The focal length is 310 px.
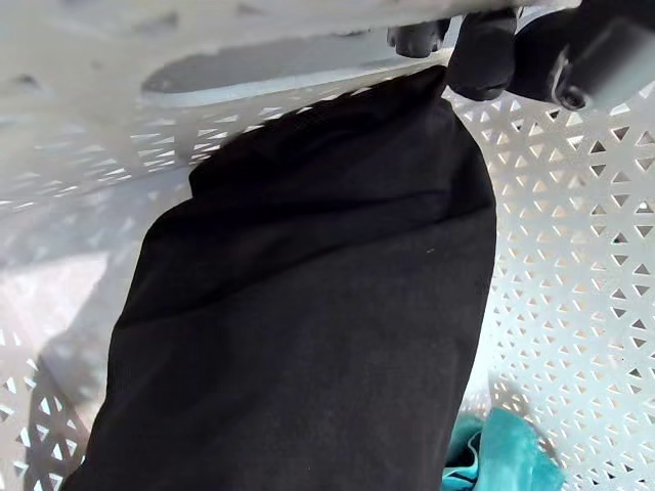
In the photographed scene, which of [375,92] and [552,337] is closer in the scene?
[375,92]

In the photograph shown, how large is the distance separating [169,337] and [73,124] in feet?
0.20

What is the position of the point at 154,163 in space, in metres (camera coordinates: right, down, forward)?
(-0.066, -0.033, 0.113)

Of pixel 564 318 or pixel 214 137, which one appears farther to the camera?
pixel 564 318

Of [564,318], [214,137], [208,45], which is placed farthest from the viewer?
[564,318]

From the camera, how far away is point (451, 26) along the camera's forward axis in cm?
6.8

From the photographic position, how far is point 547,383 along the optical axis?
9.25 inches

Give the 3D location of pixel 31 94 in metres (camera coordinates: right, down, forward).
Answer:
(-0.049, -0.026, 0.049)

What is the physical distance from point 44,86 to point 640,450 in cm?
33.4

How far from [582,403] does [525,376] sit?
0.141 ft

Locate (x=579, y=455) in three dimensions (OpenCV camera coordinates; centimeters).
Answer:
(18.3, 15.1, 23.2)

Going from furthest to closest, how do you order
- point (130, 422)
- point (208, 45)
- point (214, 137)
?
1. point (214, 137)
2. point (130, 422)
3. point (208, 45)

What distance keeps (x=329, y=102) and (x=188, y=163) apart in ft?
0.21

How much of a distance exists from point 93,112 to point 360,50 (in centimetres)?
5.7

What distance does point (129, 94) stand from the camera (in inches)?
2.38

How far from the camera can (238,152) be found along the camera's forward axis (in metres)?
0.12

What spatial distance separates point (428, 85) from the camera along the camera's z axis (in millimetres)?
115

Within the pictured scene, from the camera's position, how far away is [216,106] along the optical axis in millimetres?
91

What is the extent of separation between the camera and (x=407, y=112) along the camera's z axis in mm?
113

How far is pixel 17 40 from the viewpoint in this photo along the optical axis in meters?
0.03

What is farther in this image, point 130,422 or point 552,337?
point 552,337

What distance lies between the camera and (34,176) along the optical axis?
10.0 cm
